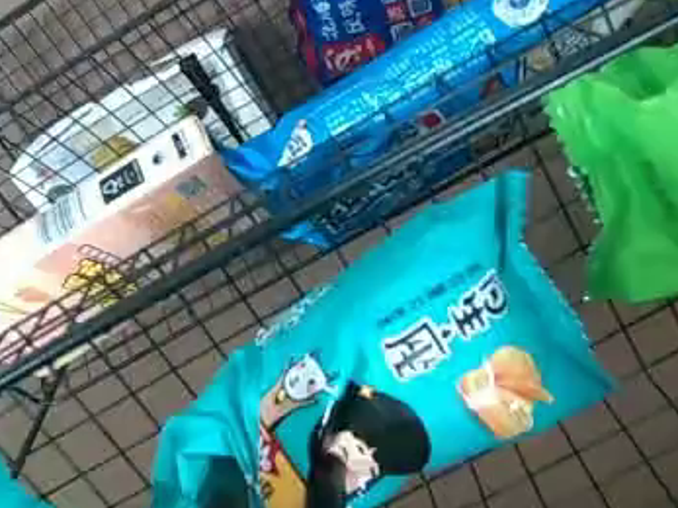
### Seen from the camera, which is farther off, the point at (256, 450) or the point at (391, 79)? Answer in a sentence.
The point at (391, 79), it's more distant.

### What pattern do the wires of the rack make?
The dark wires cross each other to make a grid of small openings.

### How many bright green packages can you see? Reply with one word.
One

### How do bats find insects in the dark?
Many bats make high-pitched calls and listen for the echoes that bounce back from insects.

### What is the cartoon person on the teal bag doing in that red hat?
The hat is black, not red.

